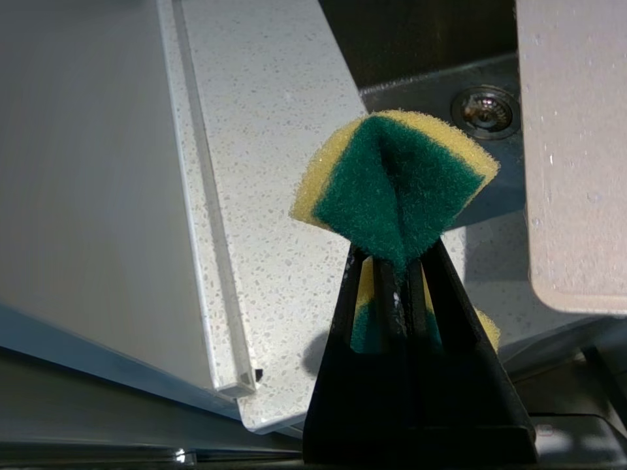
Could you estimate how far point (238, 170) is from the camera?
15.57 inches

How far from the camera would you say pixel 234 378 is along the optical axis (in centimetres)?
26.5

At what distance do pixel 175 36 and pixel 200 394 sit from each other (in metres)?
0.351

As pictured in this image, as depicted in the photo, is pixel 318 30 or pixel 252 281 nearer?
pixel 252 281

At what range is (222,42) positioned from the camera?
48.7 cm

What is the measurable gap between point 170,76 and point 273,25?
0.157 meters

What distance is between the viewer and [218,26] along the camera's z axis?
500 millimetres

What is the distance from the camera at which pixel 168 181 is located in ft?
1.006

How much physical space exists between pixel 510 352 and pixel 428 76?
0.556 meters

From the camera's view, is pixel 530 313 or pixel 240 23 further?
pixel 240 23

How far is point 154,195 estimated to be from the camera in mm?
272

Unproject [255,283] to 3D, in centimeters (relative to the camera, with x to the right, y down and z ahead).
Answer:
(-4.4, 3.8, 33.9)

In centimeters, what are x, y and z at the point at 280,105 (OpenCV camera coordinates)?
(-3.2, -12.9, 43.1)

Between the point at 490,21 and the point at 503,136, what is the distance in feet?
0.632

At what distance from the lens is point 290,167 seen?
1.281 ft

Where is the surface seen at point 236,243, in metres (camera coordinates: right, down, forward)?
(-0.063, 0.007, 0.358)

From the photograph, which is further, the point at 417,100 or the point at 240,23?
the point at 417,100

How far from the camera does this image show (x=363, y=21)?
24.56 inches

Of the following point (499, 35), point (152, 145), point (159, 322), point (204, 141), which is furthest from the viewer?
point (499, 35)

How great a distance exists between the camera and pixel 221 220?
1.195 feet

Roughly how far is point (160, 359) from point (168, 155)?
0.173 meters

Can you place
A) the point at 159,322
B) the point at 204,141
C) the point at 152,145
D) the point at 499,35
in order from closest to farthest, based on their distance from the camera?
the point at 159,322
the point at 152,145
the point at 204,141
the point at 499,35

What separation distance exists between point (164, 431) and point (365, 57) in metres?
0.604
